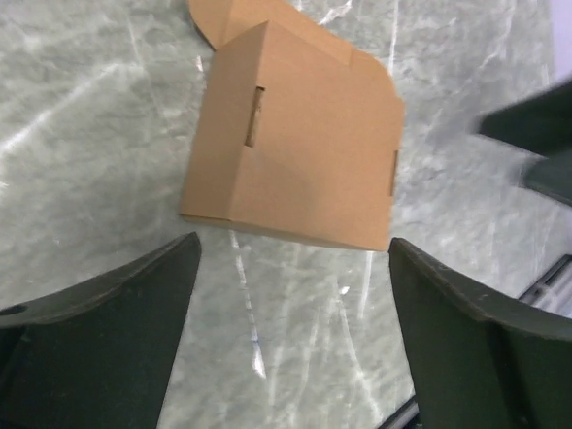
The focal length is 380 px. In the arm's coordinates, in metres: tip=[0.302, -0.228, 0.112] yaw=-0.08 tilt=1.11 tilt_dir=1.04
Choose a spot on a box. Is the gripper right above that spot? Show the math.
Box: at (296, 143)
Where the gripper would land: (189, 233)
Offset right in the picture ≈ 0.027 m
Offset up in the picture ≈ 0.048 m
Picture right, in the arm's axes = (cos(yaw), sin(yaw)) = (cos(-0.08), sin(-0.08)) = (0.997, -0.080)
Picture up, in the arm's axes = (-sin(yaw), cos(yaw)) = (0.080, 0.997)
Move = offset right · picture right + offset up · picture up = 0.027 · (0.997, -0.080) + 0.048 · (0.080, 0.997) = (0.031, 0.046) m
Goal = tip + move = (0.302, -0.228) + (0.031, 0.046) = (0.333, -0.182) m
Distance to move = √(0.031² + 0.046²) = 0.055 m
Lined up (within 0.02 m)? 0.055 ≥ 0.02, so no
